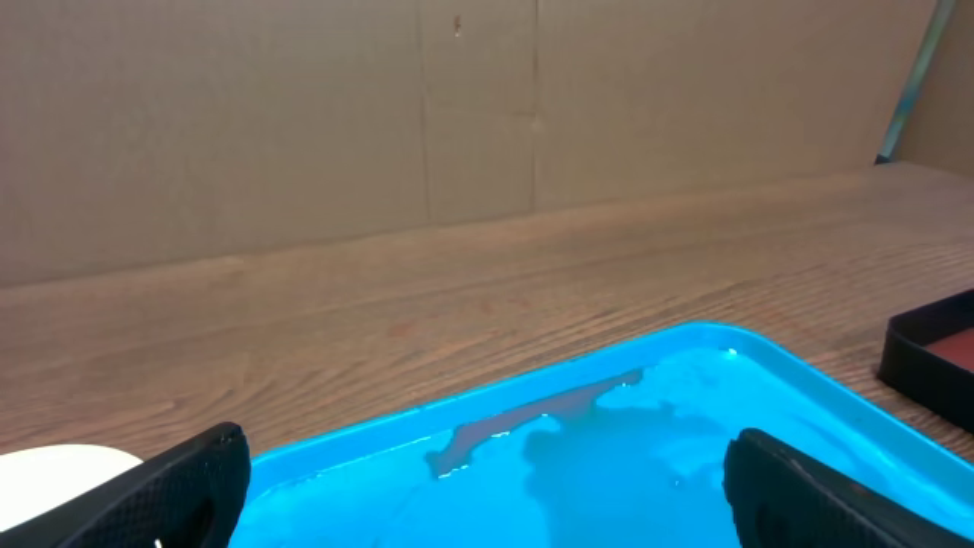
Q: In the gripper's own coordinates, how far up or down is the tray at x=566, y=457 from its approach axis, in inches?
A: That's 6.5 in down, gripper frame.
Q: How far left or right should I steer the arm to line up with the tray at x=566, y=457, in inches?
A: Around 1.9 in right.
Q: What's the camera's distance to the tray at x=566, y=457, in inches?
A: About 12.2 in from the camera.
